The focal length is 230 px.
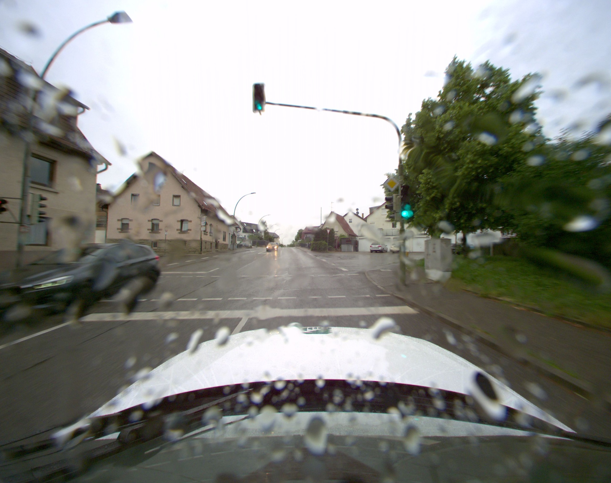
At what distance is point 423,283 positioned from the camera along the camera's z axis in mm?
7605

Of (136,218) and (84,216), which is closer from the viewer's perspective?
(84,216)

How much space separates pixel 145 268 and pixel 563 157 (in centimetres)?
1304

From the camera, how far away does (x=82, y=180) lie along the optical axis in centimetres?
1118

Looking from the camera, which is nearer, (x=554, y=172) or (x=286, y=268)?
(x=554, y=172)

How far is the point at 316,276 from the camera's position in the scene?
10.1 meters

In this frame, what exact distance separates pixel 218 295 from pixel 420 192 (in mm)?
9321

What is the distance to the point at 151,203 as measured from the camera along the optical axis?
26.3 m

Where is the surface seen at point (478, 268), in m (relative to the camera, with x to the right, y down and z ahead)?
(6.22, 1.01, 8.44)

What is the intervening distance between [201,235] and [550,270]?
1124 inches

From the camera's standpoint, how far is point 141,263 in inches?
305

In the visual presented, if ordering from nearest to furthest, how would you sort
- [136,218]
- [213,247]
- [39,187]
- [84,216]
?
1. [39,187]
2. [84,216]
3. [136,218]
4. [213,247]

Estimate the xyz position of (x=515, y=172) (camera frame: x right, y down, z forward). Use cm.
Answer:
(605, -195, 673)

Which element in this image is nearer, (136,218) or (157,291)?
(157,291)

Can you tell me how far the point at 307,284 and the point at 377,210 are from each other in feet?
124

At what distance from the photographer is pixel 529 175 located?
6.56 m

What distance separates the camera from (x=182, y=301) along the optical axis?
610 centimetres

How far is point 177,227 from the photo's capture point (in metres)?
26.4

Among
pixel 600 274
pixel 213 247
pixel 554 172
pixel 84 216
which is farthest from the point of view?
pixel 213 247

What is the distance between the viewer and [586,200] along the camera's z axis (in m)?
5.10

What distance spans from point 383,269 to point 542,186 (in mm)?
6639

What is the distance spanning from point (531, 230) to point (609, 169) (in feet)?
11.5

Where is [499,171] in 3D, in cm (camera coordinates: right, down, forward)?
(777, -278, 935)
